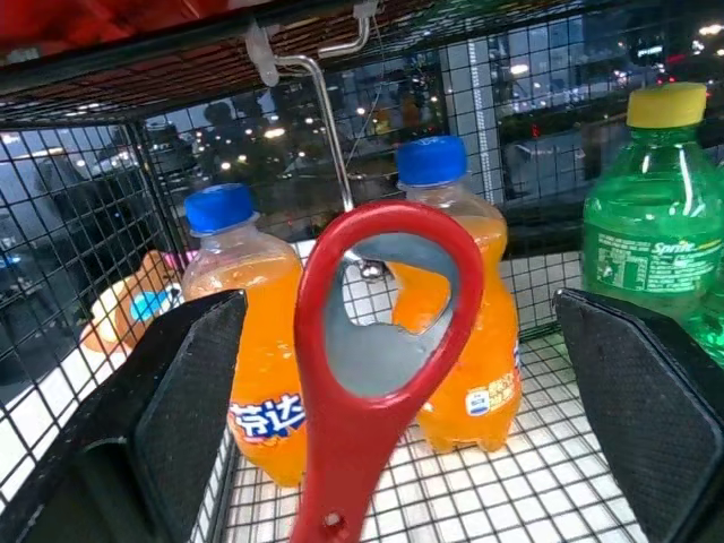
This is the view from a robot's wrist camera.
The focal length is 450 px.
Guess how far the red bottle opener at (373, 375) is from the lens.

~3.9 inches.

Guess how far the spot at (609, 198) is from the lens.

~8.6 inches.

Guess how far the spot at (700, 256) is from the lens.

~8.0 inches.

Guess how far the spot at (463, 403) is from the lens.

~9.2 inches.

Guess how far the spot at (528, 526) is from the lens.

~8.4 inches.

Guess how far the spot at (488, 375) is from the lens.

~9.0 inches.

